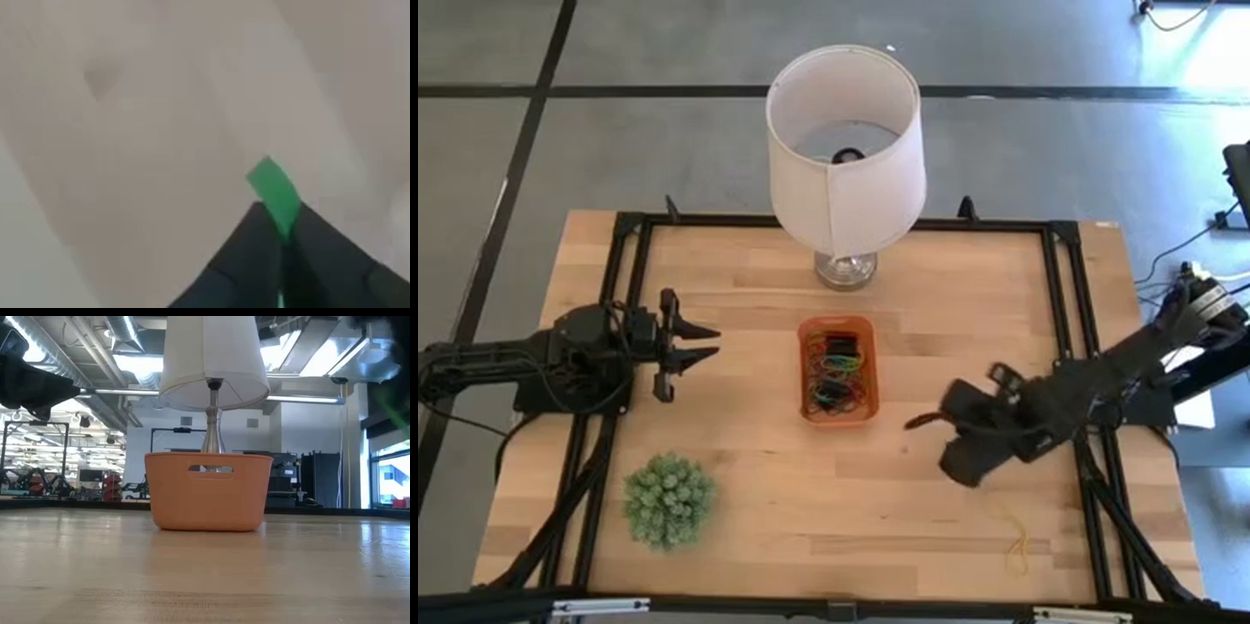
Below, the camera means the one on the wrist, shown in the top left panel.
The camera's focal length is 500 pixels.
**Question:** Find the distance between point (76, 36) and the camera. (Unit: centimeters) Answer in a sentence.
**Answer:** The distance between the lens and point (76, 36) is 23 centimeters.

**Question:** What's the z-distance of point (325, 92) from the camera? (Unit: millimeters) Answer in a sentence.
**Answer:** Measured from the camera, point (325, 92) is 242 millimeters away.

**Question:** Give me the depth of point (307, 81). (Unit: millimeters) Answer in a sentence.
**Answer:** The z-distance from the camera to point (307, 81) is 241 millimeters.

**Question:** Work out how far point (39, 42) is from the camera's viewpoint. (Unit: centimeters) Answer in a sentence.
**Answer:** Point (39, 42) sits 23 centimeters from the camera.

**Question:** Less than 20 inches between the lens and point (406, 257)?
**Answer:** Yes.

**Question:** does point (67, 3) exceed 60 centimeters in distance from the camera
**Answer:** No.

